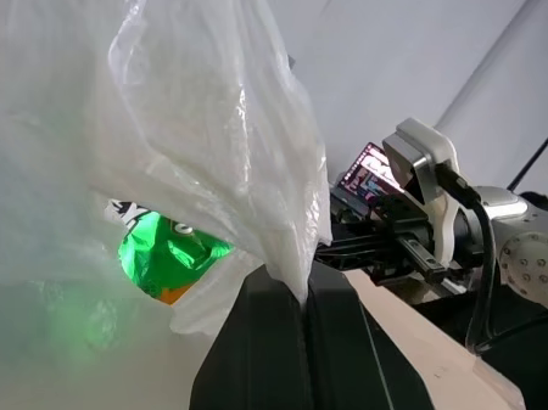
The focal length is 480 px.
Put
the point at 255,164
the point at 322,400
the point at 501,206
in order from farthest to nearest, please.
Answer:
the point at 501,206 > the point at 255,164 > the point at 322,400

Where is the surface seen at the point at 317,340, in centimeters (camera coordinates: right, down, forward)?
(0.6, 1.9, 6.8)

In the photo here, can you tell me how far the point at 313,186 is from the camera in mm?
90

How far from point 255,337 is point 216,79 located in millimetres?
51

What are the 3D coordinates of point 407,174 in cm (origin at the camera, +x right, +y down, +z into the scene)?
(8.0, -1.8, 29.8)

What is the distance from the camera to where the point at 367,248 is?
0.304 meters

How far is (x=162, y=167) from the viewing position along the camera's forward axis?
0.094 metres

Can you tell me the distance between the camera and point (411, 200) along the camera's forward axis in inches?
12.18

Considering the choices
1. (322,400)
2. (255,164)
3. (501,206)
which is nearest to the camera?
(322,400)

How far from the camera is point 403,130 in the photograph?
0.994 ft

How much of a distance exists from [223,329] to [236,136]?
0.038 meters

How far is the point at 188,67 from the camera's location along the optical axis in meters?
0.093

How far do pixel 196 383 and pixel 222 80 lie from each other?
0.056 m

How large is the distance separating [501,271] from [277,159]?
0.301m

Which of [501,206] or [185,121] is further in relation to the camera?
[501,206]

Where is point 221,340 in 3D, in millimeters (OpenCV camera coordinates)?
(-8, 19, 67)

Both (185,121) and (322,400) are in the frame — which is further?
(185,121)

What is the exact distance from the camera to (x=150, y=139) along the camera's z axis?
0.311 ft

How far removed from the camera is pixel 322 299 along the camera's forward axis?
7.5 centimetres

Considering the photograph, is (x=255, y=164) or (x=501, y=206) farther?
(x=501, y=206)

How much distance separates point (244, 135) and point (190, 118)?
11mm

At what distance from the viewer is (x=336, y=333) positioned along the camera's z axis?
6.8cm
